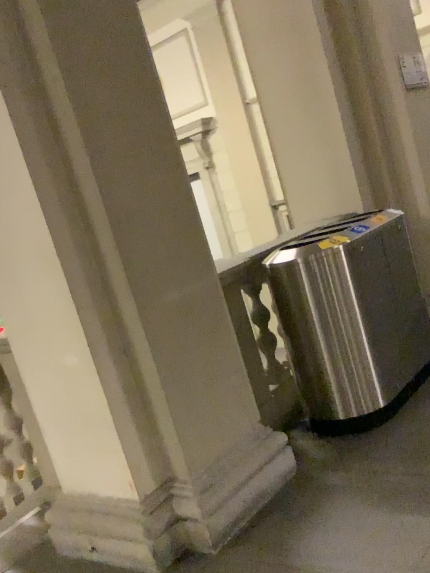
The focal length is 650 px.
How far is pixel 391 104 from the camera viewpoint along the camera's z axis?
4.62m

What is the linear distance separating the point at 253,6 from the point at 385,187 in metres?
1.56

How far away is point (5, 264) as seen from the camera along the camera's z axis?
2.77 metres

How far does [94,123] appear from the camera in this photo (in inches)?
102

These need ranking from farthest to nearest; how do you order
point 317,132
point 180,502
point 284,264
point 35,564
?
point 317,132
point 284,264
point 35,564
point 180,502

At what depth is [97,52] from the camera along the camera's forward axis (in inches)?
105

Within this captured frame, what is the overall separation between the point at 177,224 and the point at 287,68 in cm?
221

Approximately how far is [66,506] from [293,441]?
1233 mm

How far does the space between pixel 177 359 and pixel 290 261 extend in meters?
0.88

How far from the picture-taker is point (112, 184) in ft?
8.69

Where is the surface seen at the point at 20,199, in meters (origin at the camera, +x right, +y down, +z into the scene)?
(-0.77, -0.34, 2.57)

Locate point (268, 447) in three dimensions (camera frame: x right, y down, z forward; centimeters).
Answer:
(26, 77, 308)

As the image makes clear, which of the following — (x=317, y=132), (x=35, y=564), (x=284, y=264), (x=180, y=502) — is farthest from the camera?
(x=317, y=132)

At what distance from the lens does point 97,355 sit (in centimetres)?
260

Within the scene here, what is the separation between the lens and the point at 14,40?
8.30 ft

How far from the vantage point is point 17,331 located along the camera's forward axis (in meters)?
2.91

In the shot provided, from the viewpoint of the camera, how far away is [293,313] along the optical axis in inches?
134

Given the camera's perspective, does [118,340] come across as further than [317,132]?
No

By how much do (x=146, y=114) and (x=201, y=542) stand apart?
1823 mm

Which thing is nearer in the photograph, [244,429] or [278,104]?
[244,429]

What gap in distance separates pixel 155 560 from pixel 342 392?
130 cm

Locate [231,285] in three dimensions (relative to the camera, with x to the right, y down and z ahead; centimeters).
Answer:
(10, 0, 377)
